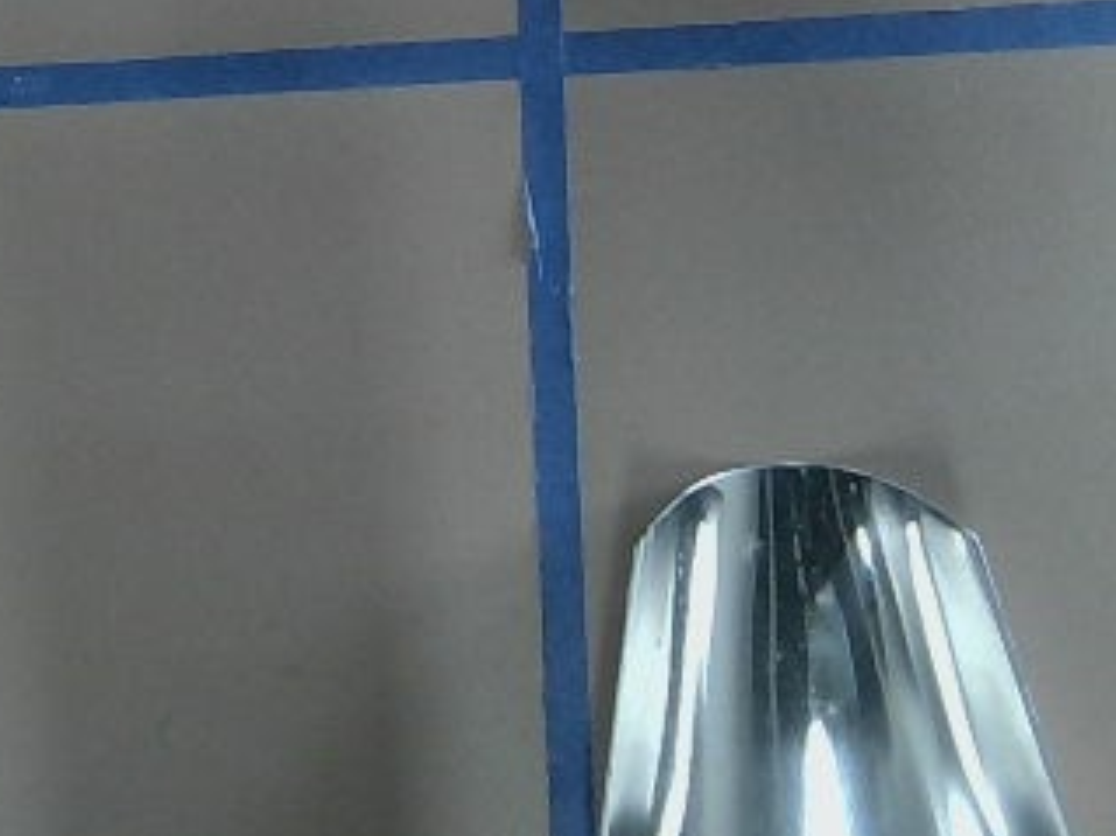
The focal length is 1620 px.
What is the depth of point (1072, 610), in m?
0.35
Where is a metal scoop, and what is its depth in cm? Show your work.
Position in the image: (834, 806)
Edges: (606, 774), (1051, 774)
Span in pixels = 1051 - 606 = 445 px
Actual span: about 9.0 cm
Distance from the camera = focal length * actual span / span in pixels = 1620 * 9.0 / 445 = 32.8 cm
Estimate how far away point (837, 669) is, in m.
0.34
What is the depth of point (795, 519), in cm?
34.6
